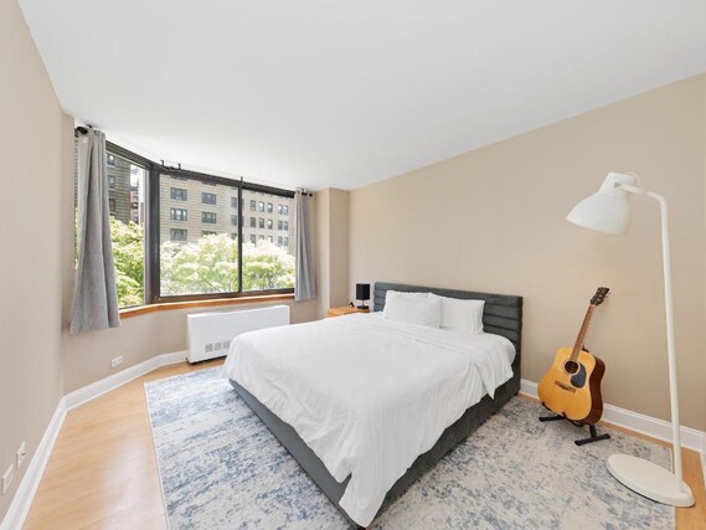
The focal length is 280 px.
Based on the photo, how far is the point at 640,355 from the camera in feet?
7.00

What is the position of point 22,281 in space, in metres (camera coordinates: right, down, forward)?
(-1.92, 0.09, 1.68)

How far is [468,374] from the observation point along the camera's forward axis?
2.05 meters

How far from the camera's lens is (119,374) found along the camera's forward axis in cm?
310

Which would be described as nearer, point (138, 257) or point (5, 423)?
point (5, 423)

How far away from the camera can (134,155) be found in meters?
3.38

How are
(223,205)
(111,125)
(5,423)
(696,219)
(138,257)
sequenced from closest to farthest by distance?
(5,423)
(696,219)
(111,125)
(138,257)
(223,205)

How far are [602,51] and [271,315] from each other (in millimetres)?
4288

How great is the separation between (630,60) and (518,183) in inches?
45.1

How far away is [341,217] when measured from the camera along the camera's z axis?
4.98 meters

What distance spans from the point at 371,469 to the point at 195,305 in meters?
3.43

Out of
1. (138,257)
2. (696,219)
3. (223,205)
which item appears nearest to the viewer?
(696,219)

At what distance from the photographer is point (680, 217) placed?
6.53 feet

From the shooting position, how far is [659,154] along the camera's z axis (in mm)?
2075

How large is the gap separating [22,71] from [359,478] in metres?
2.82

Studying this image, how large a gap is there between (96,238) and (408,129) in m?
3.16

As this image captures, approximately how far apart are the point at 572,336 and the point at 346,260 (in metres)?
3.38

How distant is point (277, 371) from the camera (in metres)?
2.05

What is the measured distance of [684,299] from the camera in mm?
1971

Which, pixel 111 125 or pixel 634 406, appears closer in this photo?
pixel 634 406

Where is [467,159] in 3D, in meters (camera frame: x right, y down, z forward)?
(1.33, -1.22, 3.26)

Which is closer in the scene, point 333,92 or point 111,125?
point 333,92

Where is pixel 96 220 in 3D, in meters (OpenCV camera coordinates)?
(-2.43, -0.42, 2.72)
